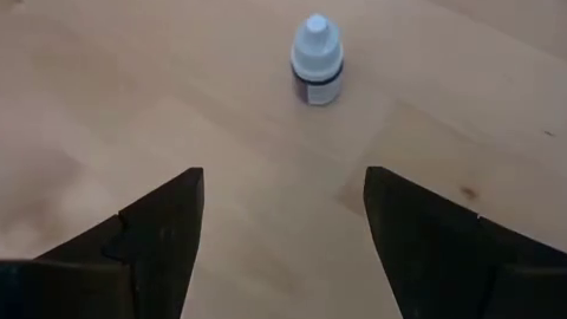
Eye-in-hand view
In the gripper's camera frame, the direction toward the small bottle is up.
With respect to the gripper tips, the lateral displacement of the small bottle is 1.0cm to the right.
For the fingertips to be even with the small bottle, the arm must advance 2.6cm.
